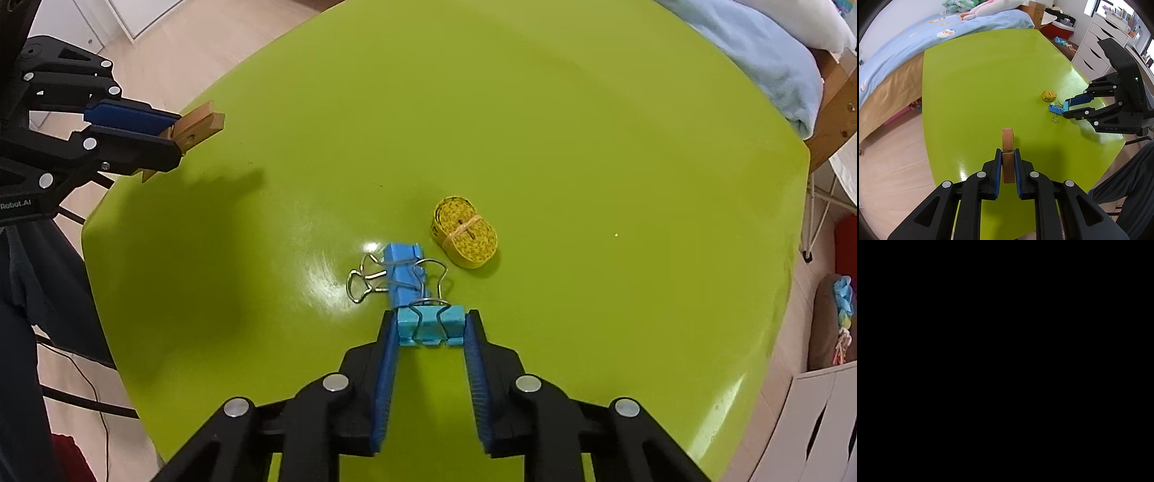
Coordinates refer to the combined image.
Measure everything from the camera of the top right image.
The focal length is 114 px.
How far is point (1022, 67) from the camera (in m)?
0.246
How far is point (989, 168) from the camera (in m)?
0.089
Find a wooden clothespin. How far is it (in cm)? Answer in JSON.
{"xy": [1007, 145], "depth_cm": 12.0}
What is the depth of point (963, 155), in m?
0.157
